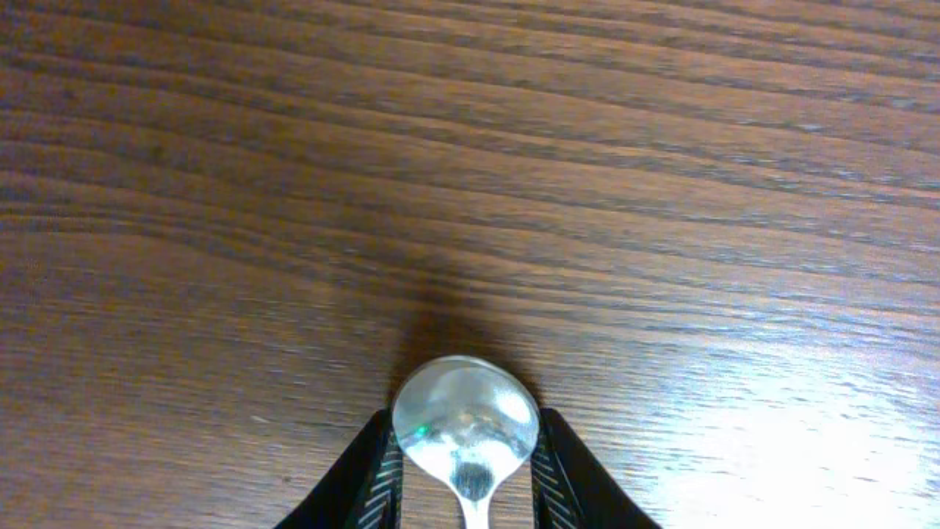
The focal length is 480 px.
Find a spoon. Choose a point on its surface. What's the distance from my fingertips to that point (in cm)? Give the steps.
Where the fingertips would meet: pixel (467, 434), depth ≈ 9.5 cm
Spoon: pixel (464, 410), depth ≈ 8.9 cm
Ahead = object depth - fingertip depth = 8.9 - 9.5 = -0.6 cm
Right of the fingertips ≈ 0.0 cm
Down from the fingertips ≈ -0.7 cm
Straight-line distance = √(ahead² + right² + down²) = √((-0.6)² + 0.0² + (-0.7)²) = 0.9 cm
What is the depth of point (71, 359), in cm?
9.5
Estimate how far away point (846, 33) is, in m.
0.081
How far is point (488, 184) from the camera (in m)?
0.087
